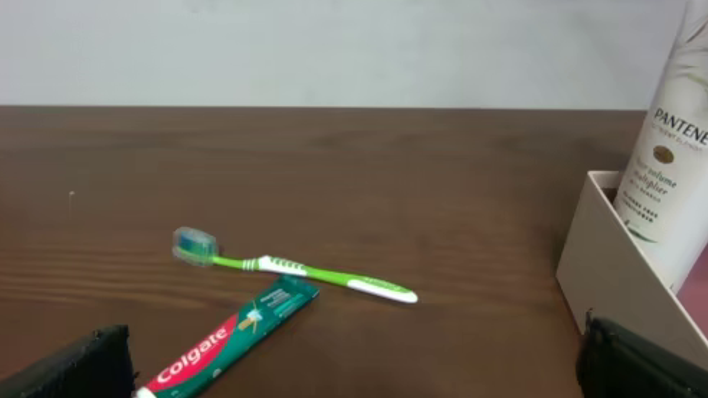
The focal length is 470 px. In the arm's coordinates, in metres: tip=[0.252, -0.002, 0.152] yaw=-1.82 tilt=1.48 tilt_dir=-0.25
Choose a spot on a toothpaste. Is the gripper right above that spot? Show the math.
Toothpaste: pixel (174, 387)
Going straight down, the gripper lands: below the picture
Offset right in the picture ~ -0.090 m
Offset up in the picture ~ 0.093 m
Picture right, in the arm's axes = (cos(yaw), sin(yaw)) = (cos(-1.82), sin(-1.82)) = (-0.247, -0.969)
Picture up, in the arm's axes = (-sin(yaw), cos(yaw)) = (0.969, -0.247)
Move = offset right * picture right + offset up * picture up = -0.090 * (-0.247, -0.969) + 0.093 * (0.969, -0.247) = (0.112, 0.064) m
Target = tip + move = (0.252, -0.002) + (0.112, 0.064) = (0.364, 0.062) m
Distance to move = sqrt(0.112**2 + 0.064**2) = 0.129 m
Lined up (within 0.02 m)? 0.129 >= 0.02, so no
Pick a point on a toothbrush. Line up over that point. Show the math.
Toothbrush: pixel (193, 243)
Going straight down, the gripper lands: below the picture
Offset right in the picture ~ -0.114 m
Offset up in the picture ~ 0.214 m
Picture right, in the arm's axes = (cos(yaw), sin(yaw)) = (cos(-1.82), sin(-1.82)) = (-0.247, -0.969)
Picture up, in the arm's axes = (-sin(yaw), cos(yaw)) = (0.969, -0.247)
Move = offset right * picture right + offset up * picture up = -0.114 * (-0.247, -0.969) + 0.214 * (0.969, -0.247) = (0.236, 0.058) m
Target = tip + move = (0.252, -0.002) + (0.236, 0.058) = (0.488, 0.056) m
Distance to move = sqrt(0.236**2 + 0.058**2) = 0.243 m
Lined up before moving (within 0.02 m)? 0.243 >= 0.02, so no
